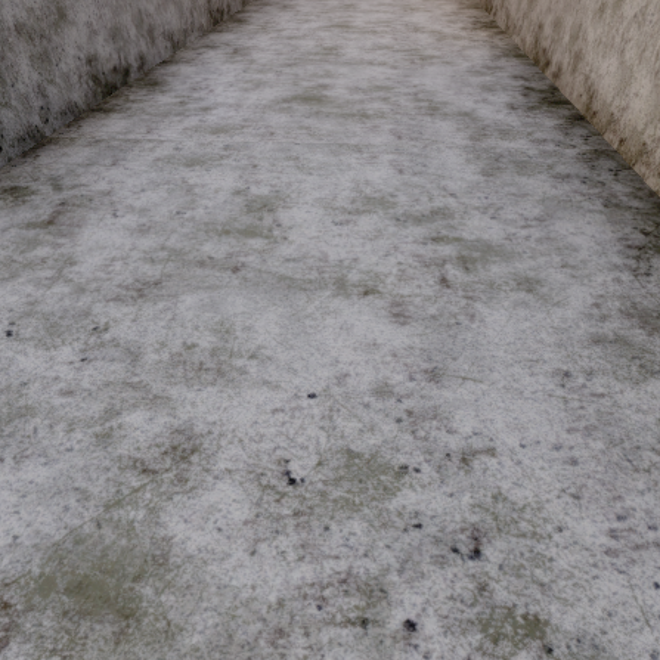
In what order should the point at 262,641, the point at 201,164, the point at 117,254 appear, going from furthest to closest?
the point at 201,164
the point at 117,254
the point at 262,641

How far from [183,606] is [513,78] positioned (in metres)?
4.42

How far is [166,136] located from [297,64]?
2023 mm

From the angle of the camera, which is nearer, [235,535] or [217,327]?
[235,535]

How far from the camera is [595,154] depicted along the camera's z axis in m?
2.75

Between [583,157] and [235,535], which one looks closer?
[235,535]

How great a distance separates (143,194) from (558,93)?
10.3 feet

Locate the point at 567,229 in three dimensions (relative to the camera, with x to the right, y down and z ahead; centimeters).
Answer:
(103, -43, 209)

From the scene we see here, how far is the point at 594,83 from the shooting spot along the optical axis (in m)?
3.15

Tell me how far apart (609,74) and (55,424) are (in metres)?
3.46

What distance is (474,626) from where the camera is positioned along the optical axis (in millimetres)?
882

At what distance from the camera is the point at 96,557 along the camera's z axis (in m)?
0.99

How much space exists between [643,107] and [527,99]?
1162 mm

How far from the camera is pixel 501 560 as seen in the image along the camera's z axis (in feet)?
3.22

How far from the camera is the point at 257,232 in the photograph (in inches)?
82.3

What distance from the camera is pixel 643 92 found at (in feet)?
8.40

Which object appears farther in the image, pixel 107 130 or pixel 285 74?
pixel 285 74

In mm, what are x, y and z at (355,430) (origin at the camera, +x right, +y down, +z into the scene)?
(67, 273, 1254)

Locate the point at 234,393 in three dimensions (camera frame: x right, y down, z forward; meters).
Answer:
(-0.28, 0.19, 1.36)

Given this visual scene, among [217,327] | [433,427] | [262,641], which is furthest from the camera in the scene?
[217,327]

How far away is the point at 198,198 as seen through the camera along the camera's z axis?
92.8 inches

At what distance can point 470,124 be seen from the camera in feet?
10.4

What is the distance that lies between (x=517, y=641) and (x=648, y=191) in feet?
7.58
